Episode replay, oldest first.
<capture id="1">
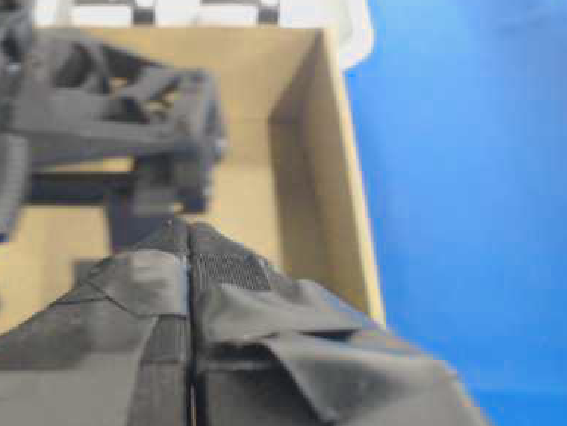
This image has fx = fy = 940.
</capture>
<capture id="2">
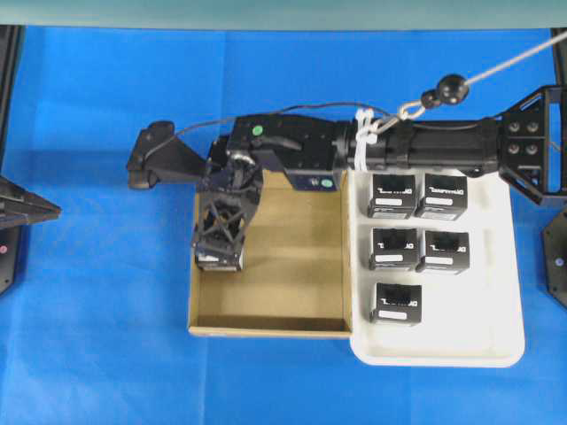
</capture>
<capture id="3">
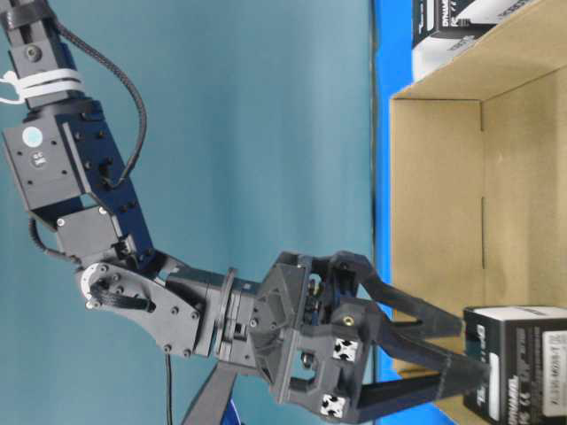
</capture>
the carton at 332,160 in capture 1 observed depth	0.473 m.
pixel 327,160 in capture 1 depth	0.484 m.
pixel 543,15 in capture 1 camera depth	0.639 m.
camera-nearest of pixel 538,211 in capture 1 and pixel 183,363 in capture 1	Pixel 183,363 in capture 1.
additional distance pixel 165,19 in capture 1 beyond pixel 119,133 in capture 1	0.255 m.
